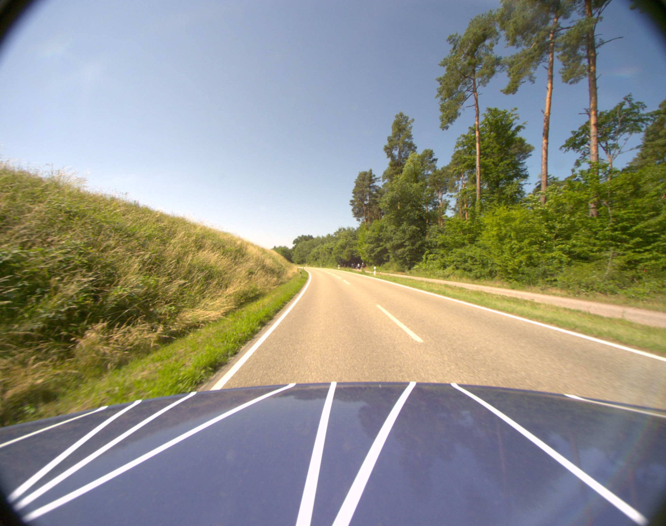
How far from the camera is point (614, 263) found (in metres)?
12.2

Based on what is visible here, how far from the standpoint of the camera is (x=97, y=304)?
5.42 meters

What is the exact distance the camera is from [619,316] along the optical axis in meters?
8.01

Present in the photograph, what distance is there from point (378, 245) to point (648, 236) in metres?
34.8

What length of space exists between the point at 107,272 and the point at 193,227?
10434 millimetres

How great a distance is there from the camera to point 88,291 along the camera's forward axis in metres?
5.30

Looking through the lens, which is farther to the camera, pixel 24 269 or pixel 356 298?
pixel 356 298

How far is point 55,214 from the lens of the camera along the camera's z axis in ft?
19.8

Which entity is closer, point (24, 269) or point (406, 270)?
point (24, 269)

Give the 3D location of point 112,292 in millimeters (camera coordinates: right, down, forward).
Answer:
(-5437, 669, 5729)

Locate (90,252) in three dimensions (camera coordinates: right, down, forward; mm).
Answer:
(-6476, -349, 6208)

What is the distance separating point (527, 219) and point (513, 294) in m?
6.30

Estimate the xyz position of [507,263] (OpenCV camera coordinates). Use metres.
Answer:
(11.71, -0.16, 15.77)

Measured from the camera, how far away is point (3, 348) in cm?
355

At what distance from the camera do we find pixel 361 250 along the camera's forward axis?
5694 cm

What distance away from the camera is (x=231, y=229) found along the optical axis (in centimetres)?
2108

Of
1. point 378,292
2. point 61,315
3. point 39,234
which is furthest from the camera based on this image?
point 378,292

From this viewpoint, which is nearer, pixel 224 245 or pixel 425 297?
pixel 425 297

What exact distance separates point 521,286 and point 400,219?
66.7ft

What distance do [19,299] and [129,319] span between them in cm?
163

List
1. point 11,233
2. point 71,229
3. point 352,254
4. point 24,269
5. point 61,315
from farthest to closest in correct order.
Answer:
point 352,254 > point 71,229 > point 11,233 > point 24,269 > point 61,315

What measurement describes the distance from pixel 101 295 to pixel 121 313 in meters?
1.11

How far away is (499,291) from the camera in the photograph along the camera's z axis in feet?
47.1
